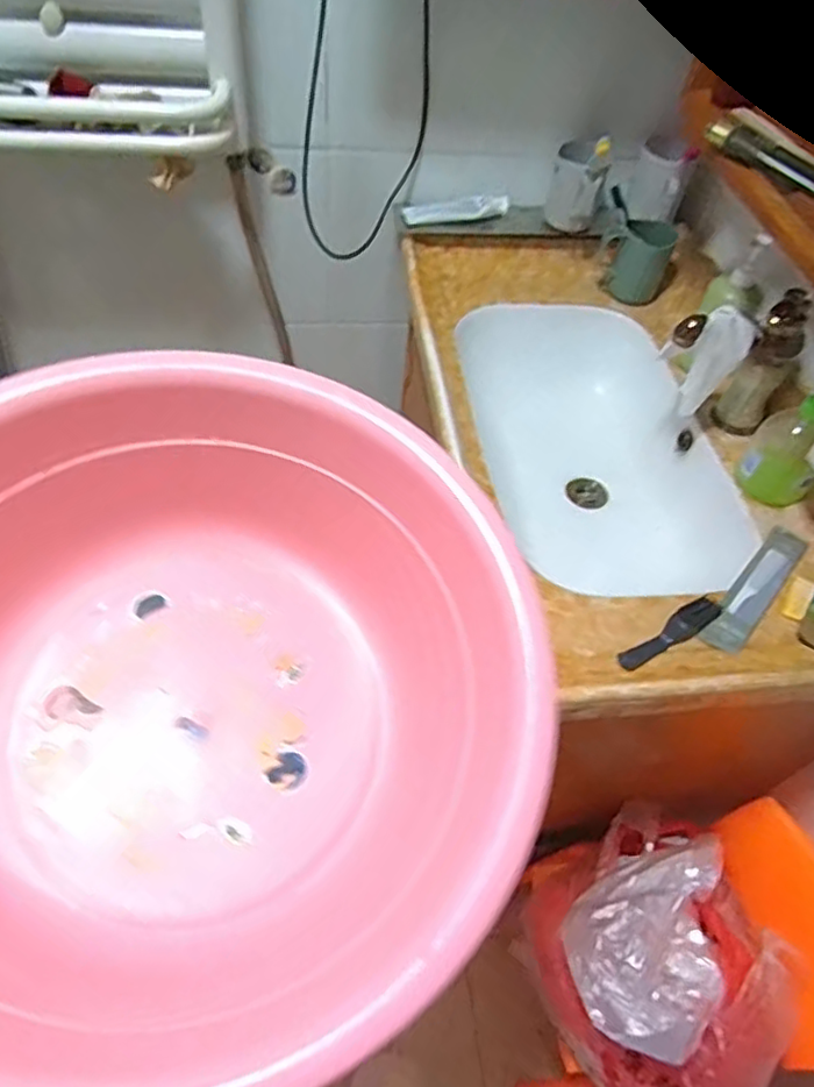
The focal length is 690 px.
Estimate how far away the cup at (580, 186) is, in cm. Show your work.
Edges: (589, 140), (565, 234)
Real span ≈ 15.1 cm
Apparent span = √((589 - 565)² + (234 - 140)²) = 97 px
Depth = focal length × real span / apparent span = 690 × 15.1 / 97 = 107.4 cm
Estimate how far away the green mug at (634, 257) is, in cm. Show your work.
Edges: (649, 220), (622, 304)
Real span ≈ 14.2 cm
Apparent span = √((649 - 622)² + (304 - 220)²) = 88 px
Depth = focal length × real span / apparent span = 690 × 14.2 / 88 = 111.3 cm
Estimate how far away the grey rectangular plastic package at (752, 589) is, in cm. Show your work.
Edges: (792, 533), (716, 649)
Real span ≈ 16.0 cm
Apparent span = √((792 - 716)² + (649 - 533)²) = 139 px
Depth = focal length × real span / apparent span = 690 × 16.0 / 139 = 79.4 cm
